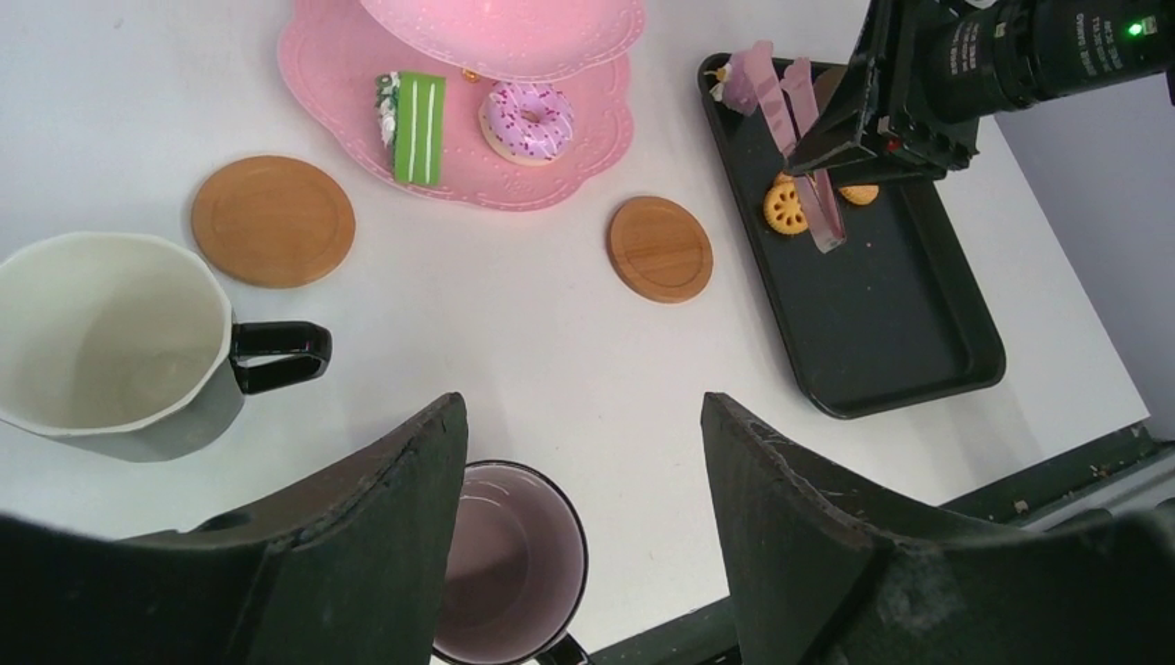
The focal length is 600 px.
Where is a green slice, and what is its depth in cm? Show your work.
Pixel: (417, 110)
Endpoints: (411, 71), (411, 183)
Apparent size = 183 − 71 = 112 px
Actual size ≈ 7.1 cm
Depth = focal length × actual size / apparent size = 600 × 7.1 / 112 = 38.0 cm
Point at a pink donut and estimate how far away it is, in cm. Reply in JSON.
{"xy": [524, 117], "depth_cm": 43.5}
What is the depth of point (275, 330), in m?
0.25
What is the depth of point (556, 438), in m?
0.39
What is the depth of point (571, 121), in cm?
43.9
